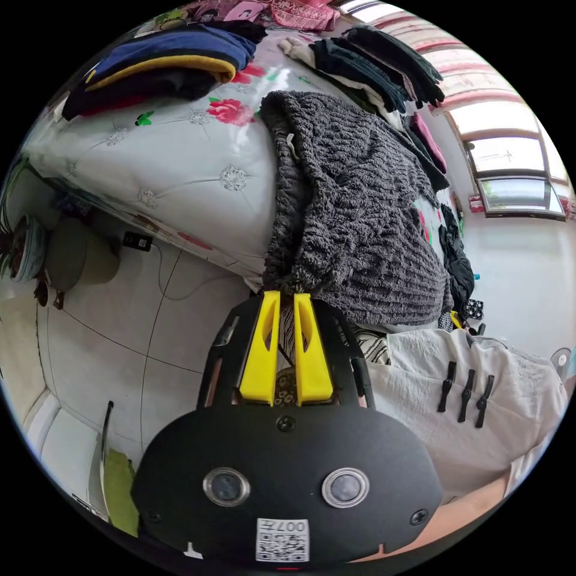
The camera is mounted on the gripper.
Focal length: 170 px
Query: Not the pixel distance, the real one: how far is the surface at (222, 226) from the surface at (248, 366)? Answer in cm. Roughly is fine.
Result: 19
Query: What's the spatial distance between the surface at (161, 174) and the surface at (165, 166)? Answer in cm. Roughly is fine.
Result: 1
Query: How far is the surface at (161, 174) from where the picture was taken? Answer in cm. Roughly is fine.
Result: 13
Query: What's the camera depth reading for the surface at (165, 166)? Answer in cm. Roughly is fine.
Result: 13
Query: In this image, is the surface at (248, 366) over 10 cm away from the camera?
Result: no
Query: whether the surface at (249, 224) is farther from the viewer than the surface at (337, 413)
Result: yes
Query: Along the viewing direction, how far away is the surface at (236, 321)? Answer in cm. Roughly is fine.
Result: 9
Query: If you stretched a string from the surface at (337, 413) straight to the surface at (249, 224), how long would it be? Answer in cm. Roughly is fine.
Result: 21
